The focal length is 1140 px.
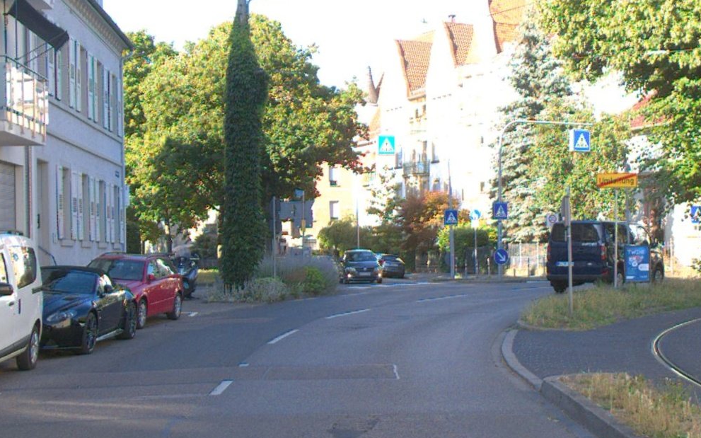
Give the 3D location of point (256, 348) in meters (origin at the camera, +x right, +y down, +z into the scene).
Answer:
(-1.50, 1.97, 18.22)

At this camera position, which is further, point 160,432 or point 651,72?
point 651,72

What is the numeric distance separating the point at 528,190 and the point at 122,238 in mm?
28786

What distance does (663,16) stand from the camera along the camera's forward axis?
96.9ft

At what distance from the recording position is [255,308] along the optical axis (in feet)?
96.8

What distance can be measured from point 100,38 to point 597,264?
17.2 m

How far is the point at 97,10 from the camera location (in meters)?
38.3

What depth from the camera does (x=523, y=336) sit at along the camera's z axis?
1898cm

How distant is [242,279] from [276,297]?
136 cm

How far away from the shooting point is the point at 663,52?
30221mm

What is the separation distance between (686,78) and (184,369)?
19.5m

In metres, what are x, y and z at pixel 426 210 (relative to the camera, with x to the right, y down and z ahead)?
(5.23, -0.57, 79.00)

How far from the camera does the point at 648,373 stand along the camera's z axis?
1312 centimetres

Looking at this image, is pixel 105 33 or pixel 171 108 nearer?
pixel 105 33

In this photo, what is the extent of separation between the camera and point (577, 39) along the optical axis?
31.6m

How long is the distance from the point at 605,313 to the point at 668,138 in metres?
10.0

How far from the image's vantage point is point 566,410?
11.1 metres

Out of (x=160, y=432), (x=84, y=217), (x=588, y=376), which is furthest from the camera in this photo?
(x=84, y=217)

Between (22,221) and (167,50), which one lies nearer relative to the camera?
(22,221)

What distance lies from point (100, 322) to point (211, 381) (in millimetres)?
5029

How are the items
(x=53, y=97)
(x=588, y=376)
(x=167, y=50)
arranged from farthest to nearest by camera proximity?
1. (x=167, y=50)
2. (x=53, y=97)
3. (x=588, y=376)

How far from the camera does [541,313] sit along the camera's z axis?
21.3m

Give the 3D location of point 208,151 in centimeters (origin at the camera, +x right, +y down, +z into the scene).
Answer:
(-672, -304, 5448)
